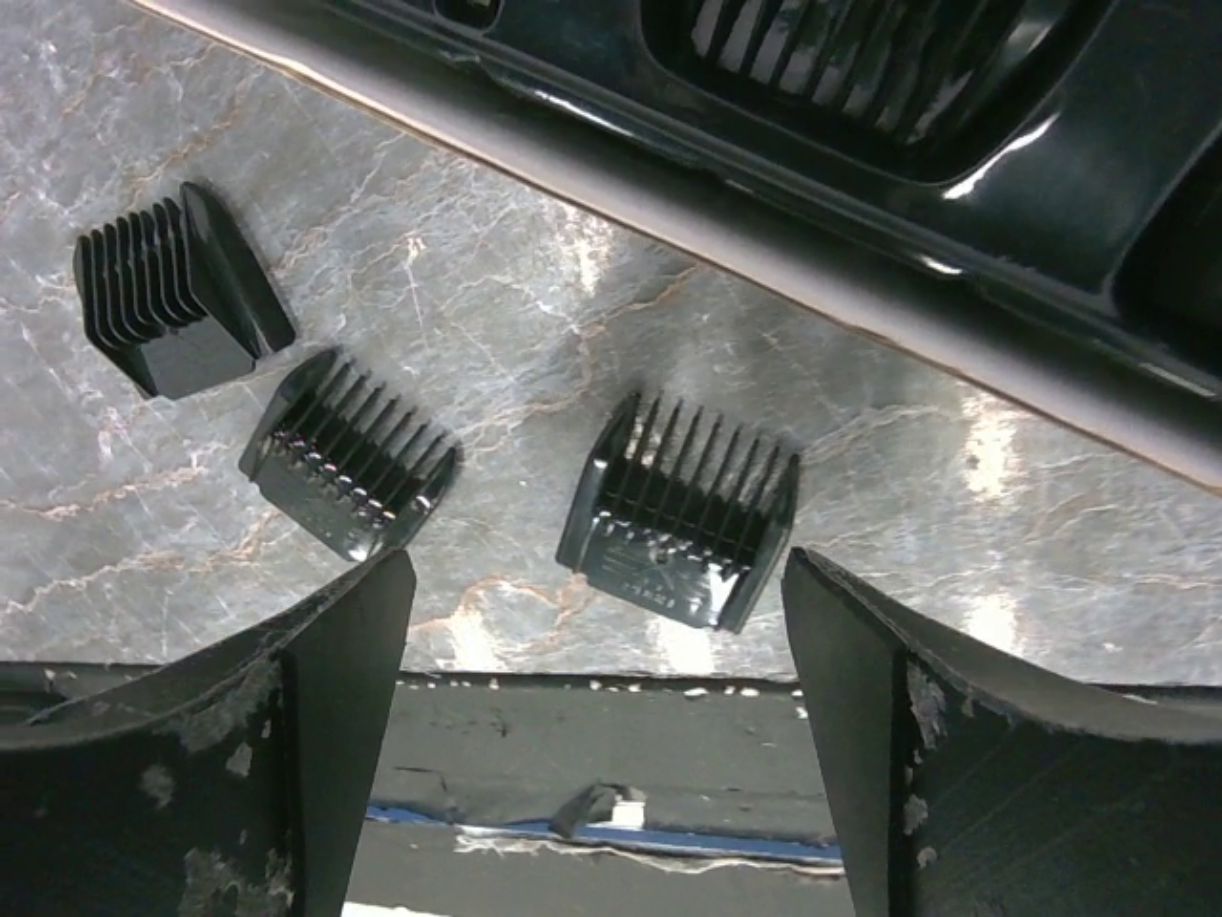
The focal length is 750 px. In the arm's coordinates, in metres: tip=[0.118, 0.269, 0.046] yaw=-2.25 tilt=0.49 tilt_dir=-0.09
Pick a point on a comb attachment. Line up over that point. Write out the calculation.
Comb attachment: at (680, 516)
Going straight down, the gripper lands at: (629, 503)
Gap right in the image ≈ 0.012 m
Gap up in the image ≈ -0.003 m
Image right, in the arm's axes = (cos(yaw), sin(yaw)) = (cos(-2.25), sin(-2.25)) = (-0.628, -0.778)
Image up, in the arm's axes = (-sin(yaw), cos(yaw)) = (0.778, -0.628)
Move = gap right × image right + gap up × image up = 0.012 × (-0.628, -0.778) + (-0.003) × (0.778, -0.628) = (-0.010, -0.007) m
Target = tip + move = (0.118, 0.269) + (-0.010, -0.007) = (0.108, 0.262) m
Distance to move = √((-0.010)² + (-0.007)²) = 0.012 m
Lined up to begin with (within 0.02 m)? 0.012 < 0.02, so yes
